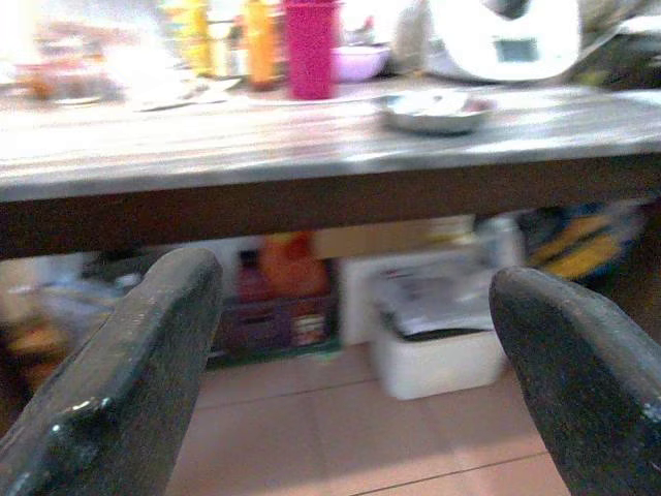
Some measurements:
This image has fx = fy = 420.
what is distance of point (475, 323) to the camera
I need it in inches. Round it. The distance from the camera to point (475, 323) is 36 in.
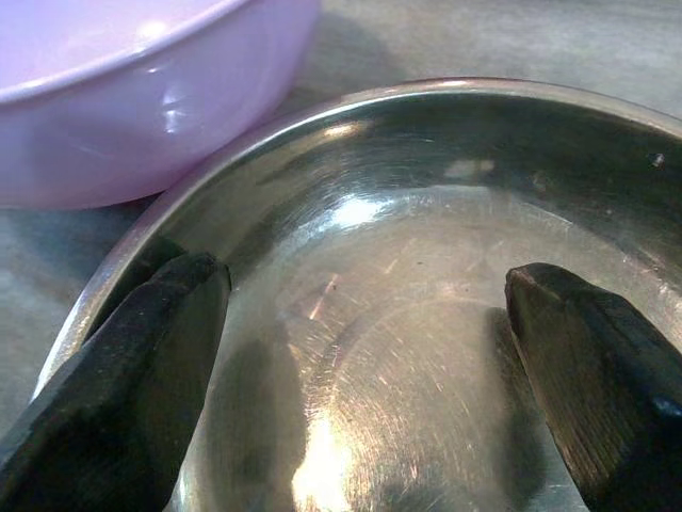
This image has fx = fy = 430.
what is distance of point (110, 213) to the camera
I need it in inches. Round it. The distance from the camera to point (110, 213) is 5 in.
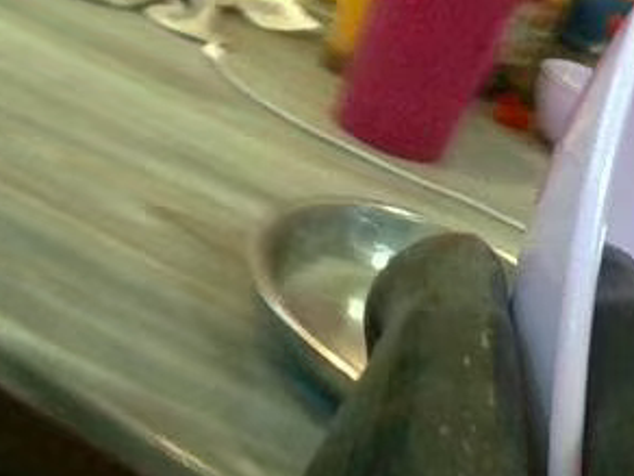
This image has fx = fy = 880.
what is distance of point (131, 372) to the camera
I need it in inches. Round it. The distance from the camera to point (131, 372) is 12 in.
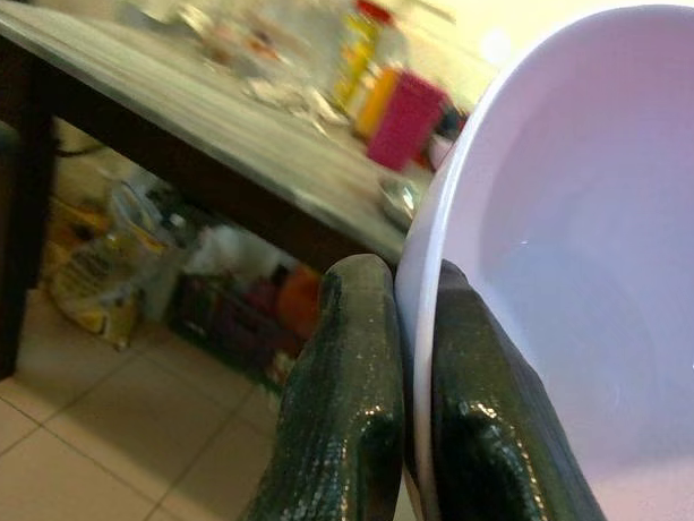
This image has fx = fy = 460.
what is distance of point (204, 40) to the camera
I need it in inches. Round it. The distance from the camera to point (204, 40) is 37 in.
